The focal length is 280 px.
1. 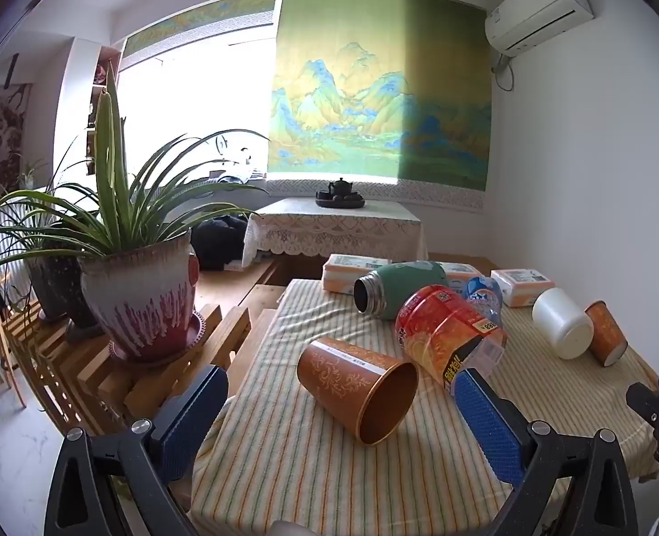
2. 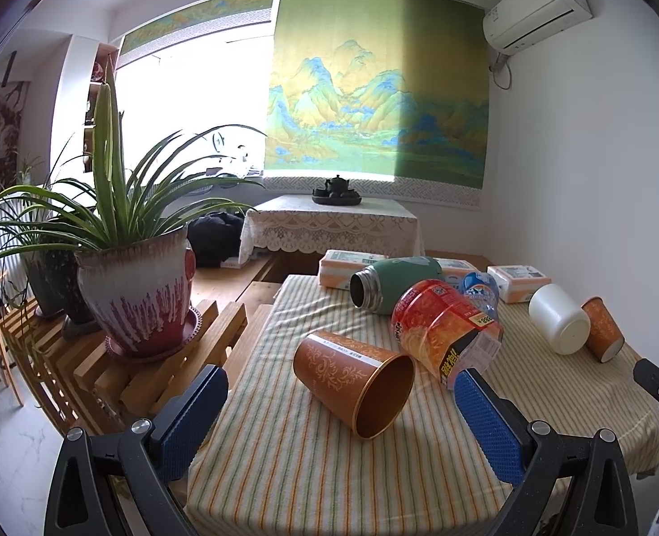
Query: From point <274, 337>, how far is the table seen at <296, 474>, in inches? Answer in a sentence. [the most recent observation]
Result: The distance from point <274, 337> to the table seen at <296, 474> is 7.1 inches.
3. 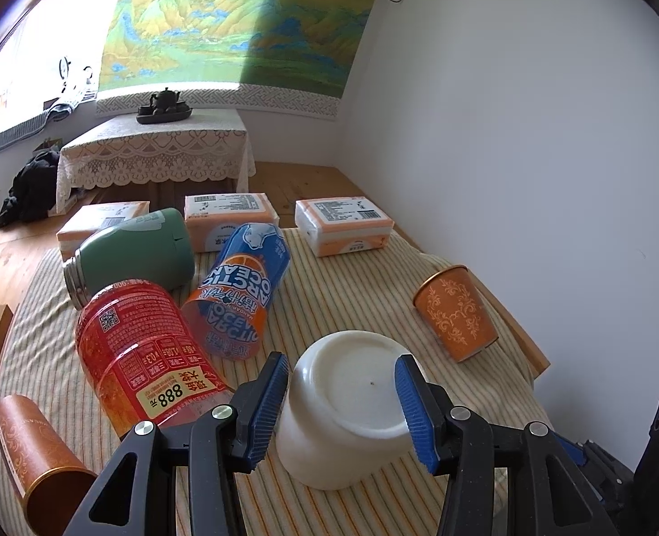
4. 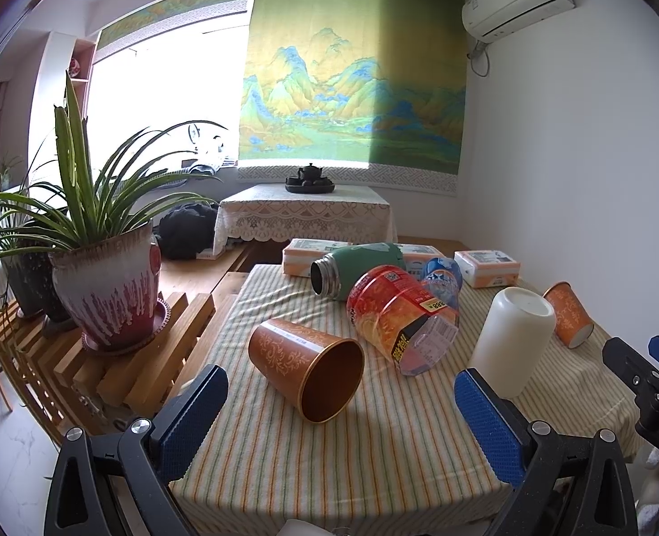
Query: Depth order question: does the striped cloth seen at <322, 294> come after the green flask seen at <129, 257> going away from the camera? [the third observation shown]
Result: yes
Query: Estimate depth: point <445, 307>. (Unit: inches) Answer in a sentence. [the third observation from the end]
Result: The z-distance from the camera to point <445, 307> is 9.5 inches.
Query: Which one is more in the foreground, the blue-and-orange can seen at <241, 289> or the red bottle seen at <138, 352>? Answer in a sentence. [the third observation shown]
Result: In the depth comparison of the blue-and-orange can seen at <241, 289> and the red bottle seen at <138, 352>, the closer one is the red bottle.
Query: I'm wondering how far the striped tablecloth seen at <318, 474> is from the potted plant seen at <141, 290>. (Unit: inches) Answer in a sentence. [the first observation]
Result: The potted plant seen at <141, 290> and the striped tablecloth seen at <318, 474> sit about 9.2 inches from each other.
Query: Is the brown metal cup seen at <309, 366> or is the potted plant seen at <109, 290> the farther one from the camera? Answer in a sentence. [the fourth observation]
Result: Of the brown metal cup seen at <309, 366> and the potted plant seen at <109, 290>, the camera is farther from the potted plant.
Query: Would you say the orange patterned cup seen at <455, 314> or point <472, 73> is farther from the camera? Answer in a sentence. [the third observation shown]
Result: From the camera's viewpoint, the farther of the orange patterned cup seen at <455, 314> and point <472, 73> is point <472, 73>.
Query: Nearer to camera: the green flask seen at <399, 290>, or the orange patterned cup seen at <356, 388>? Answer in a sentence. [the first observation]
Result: Between the green flask seen at <399, 290> and the orange patterned cup seen at <356, 388>, the one more in the foreground is the orange patterned cup.
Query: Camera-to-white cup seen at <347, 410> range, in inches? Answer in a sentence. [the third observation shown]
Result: The depth of the white cup seen at <347, 410> is 4.0 inches.
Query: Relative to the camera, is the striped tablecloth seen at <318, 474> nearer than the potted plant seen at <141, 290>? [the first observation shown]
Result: yes
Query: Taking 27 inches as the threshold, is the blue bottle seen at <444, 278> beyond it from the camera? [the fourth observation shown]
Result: no
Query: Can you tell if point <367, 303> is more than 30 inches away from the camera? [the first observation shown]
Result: no
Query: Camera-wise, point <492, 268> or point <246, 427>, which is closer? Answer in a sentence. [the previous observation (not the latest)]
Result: Between point <246, 427> and point <492, 268>, the nearer to the camera turns out to be point <246, 427>.
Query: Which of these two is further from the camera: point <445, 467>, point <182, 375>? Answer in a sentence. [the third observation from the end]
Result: Looking at point <445, 467> and point <182, 375>, the one further back is point <182, 375>.
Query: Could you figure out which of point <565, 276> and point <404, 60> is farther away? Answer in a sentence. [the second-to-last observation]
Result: Of point <565, 276> and point <404, 60>, the more distant from the viewpoint is point <404, 60>.
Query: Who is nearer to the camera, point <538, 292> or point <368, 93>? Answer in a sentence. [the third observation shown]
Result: Between point <538, 292> and point <368, 93>, the one more in the foreground is point <538, 292>.
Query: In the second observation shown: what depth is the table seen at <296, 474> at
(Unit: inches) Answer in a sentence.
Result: The distance from the camera to the table seen at <296, 474> is 6.1 inches.
